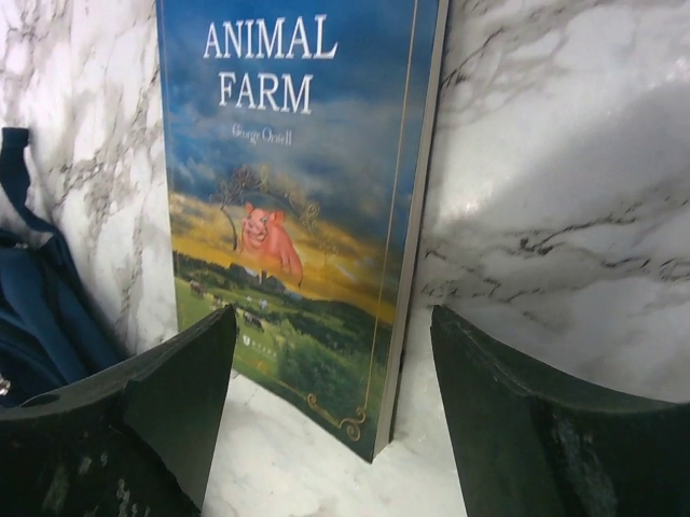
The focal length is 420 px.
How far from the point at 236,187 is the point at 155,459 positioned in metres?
0.126

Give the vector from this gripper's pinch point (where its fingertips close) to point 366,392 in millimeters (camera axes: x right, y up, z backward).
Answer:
(13, -33, -21)

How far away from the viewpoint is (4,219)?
41.9 centimetres

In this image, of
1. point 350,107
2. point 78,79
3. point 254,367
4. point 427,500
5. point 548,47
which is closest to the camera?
point 548,47

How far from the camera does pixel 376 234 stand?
0.149 m

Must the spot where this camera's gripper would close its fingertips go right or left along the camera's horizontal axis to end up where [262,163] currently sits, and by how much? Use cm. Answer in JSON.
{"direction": "left", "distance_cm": 3.0}

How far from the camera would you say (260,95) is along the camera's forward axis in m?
0.168

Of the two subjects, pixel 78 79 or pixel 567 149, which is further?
pixel 78 79

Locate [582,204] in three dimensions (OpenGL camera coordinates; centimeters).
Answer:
(6.6, 1.6, -11.9)

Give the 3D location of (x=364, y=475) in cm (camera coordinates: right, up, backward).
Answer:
(0.8, -10.2, -20.0)

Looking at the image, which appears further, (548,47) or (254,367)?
(254,367)

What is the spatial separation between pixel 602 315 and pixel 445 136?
2.85 inches

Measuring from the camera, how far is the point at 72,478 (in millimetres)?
63

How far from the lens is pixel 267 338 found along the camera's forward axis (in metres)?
0.201

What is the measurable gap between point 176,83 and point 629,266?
0.653 feet

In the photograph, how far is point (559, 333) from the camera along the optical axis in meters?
0.131

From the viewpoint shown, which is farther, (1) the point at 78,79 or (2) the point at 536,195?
(1) the point at 78,79

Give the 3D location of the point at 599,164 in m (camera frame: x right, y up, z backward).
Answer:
(0.069, 0.027, -0.114)

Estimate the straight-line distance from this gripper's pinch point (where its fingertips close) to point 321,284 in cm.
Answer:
2.5

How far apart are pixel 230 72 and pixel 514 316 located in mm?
147

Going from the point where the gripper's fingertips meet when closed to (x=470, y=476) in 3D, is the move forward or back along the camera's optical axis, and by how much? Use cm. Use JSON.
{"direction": "back", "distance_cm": 4.6}

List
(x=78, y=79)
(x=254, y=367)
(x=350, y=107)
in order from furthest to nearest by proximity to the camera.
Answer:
(x=78, y=79) > (x=254, y=367) > (x=350, y=107)

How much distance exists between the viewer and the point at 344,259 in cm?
16.1

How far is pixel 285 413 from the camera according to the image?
0.737ft

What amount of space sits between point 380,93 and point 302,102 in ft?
0.112

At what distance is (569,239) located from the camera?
12.3 centimetres

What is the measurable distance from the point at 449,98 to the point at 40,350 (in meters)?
0.326
